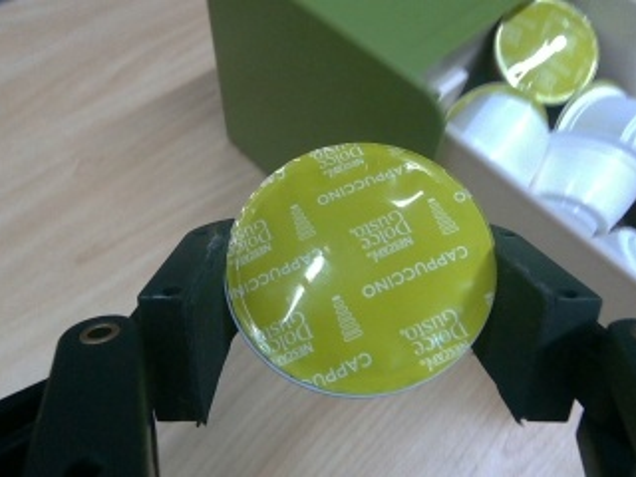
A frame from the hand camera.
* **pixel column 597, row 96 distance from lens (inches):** 8.2
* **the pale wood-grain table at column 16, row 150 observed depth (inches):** 10.8
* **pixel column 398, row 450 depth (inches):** 8.1
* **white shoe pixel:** Not in frame.
